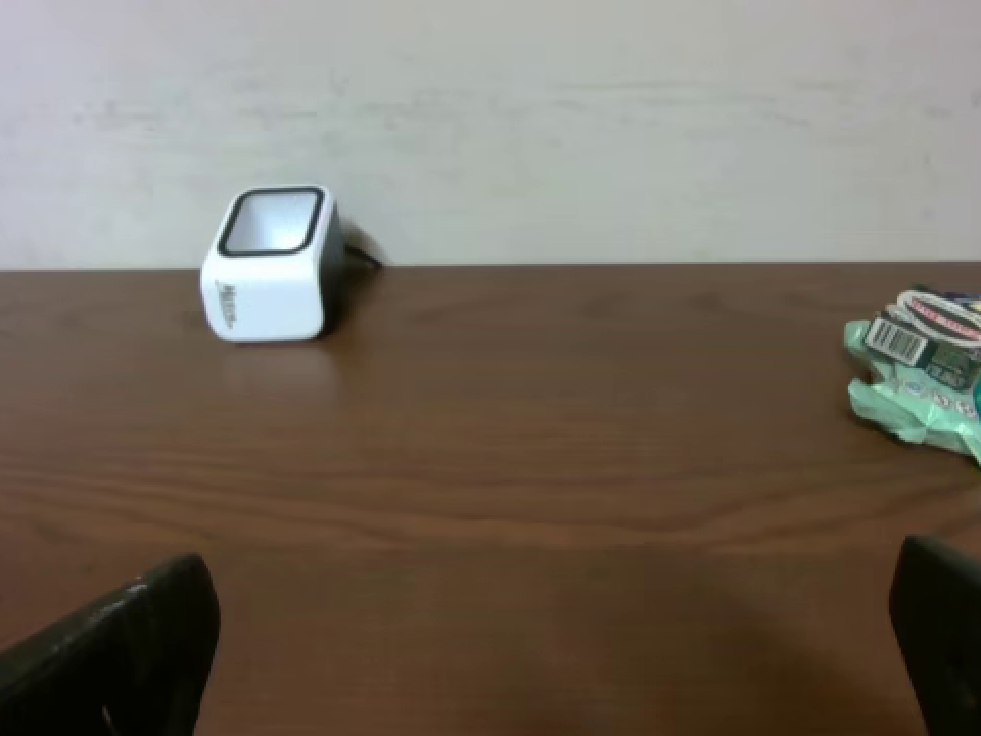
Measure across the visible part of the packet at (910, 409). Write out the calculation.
Real size ≈ 3.8 cm
Edges: (893, 435), (931, 381)
Apparent size = sqrt((931 - 893)^2 + (435 - 381)^2) = 66 px
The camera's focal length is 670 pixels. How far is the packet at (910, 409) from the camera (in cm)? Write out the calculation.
Depth = focal length * real size / apparent size = 670 * 3.8 / 66 = 38.6 cm
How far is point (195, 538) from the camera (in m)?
0.34
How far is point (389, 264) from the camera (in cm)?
62.6
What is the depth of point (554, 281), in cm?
58.9
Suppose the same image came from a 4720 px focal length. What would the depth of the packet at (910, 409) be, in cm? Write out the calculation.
Depth = focal length * real size / apparent size = 4720 * 3.8 / 66 = 271.8 cm
